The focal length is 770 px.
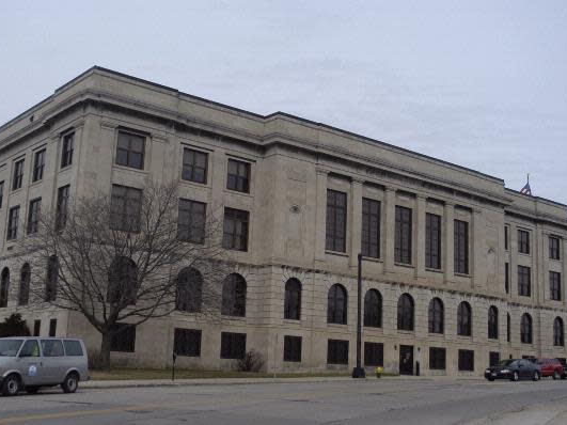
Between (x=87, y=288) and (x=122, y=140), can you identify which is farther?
(x=122, y=140)

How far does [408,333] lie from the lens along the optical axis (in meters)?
61.8

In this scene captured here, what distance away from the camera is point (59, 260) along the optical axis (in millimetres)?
43389

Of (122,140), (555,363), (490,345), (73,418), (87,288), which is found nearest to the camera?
(73,418)

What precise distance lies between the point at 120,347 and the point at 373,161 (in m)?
25.1

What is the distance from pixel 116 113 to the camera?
161 ft

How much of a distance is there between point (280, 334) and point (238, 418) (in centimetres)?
3385

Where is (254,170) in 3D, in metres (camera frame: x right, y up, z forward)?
(-2.10, 3.07, 56.36)

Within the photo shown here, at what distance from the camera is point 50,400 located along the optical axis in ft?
75.6

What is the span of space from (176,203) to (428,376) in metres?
25.5

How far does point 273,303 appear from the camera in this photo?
53152 millimetres

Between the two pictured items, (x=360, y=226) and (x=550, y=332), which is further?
(x=550, y=332)

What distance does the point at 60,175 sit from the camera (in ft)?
165

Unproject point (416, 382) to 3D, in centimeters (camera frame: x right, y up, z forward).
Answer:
(747, -953, 4338)

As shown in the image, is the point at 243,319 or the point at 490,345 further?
the point at 490,345

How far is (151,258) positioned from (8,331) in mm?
10376

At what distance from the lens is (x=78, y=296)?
4446 centimetres

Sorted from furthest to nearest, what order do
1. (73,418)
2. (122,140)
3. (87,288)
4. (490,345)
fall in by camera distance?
(490,345) → (122,140) → (87,288) → (73,418)

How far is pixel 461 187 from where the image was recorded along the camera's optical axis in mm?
67329

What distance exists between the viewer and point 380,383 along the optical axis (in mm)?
39765

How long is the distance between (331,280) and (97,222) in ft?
67.5

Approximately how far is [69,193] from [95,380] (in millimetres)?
17294

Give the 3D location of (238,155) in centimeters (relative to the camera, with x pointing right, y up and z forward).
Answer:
(-321, 409, 5538)
